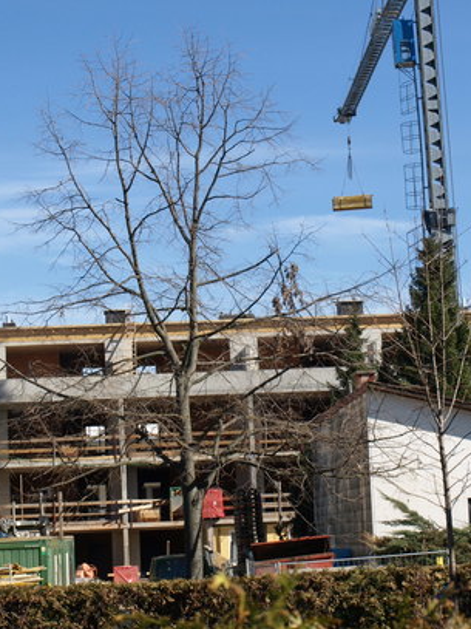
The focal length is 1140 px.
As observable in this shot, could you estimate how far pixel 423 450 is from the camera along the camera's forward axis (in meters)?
23.2

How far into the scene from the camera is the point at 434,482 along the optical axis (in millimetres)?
22377

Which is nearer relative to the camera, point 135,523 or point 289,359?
point 289,359

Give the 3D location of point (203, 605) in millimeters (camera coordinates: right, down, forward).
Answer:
(-383, 3431, 13412)

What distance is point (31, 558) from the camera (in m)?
22.3

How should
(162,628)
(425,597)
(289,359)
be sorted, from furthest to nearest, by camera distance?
(289,359), (425,597), (162,628)

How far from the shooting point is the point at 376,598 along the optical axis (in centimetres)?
1334

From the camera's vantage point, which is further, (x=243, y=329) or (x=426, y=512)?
(x=426, y=512)

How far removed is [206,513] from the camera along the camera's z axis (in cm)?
2936

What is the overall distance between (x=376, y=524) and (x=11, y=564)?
727cm

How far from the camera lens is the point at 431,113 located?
59438mm

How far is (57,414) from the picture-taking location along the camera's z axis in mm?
17484

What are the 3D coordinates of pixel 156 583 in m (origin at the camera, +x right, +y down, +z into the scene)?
(-0.94, 3.22, 13.59)

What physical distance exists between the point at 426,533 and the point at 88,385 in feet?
24.1

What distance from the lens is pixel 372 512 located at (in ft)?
75.8

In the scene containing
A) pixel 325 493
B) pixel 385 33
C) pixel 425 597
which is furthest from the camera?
pixel 385 33

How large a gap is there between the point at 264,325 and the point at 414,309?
328 cm

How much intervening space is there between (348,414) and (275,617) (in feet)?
64.7

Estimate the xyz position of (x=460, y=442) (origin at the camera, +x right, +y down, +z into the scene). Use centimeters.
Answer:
(453, 258, 2293)

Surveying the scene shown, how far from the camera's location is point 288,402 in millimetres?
18333

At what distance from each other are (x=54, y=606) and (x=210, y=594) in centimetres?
183

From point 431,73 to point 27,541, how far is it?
44427 mm

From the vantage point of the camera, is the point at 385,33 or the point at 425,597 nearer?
the point at 425,597
